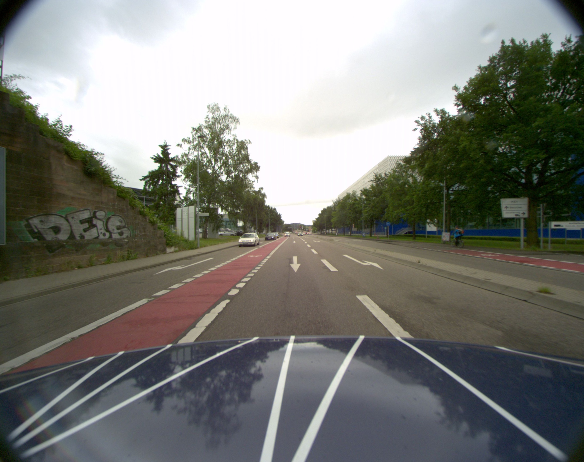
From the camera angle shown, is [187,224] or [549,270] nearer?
[549,270]

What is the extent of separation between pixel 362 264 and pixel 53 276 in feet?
40.1

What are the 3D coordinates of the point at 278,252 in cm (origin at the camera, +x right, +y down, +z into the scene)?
(-113, 149, 1576)

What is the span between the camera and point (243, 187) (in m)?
31.2

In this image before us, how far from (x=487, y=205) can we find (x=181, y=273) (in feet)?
96.5

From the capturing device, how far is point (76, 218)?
27.0ft

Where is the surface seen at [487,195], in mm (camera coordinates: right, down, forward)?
(17727, -3398, 18680)

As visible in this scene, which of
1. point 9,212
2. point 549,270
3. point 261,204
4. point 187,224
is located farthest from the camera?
point 261,204

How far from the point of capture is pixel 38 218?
6.98 m

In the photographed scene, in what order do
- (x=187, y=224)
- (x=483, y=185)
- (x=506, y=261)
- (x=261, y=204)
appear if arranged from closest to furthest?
(x=506, y=261) → (x=483, y=185) → (x=187, y=224) → (x=261, y=204)

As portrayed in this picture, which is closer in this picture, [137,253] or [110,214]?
[110,214]

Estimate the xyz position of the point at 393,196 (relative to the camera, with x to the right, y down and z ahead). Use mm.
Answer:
(18948, -6952, 38552)

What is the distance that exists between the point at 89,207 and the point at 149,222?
3.70 m

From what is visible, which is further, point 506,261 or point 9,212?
point 506,261

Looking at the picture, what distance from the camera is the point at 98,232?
30.0 ft

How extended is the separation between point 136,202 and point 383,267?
1297 centimetres

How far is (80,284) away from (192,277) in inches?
125

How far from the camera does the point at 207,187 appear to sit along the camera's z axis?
101ft

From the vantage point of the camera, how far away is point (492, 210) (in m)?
22.5

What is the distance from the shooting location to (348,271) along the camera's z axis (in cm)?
849

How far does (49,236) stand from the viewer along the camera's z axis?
288 inches

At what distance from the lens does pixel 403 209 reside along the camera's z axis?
3394cm

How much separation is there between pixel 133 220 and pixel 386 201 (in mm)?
40454
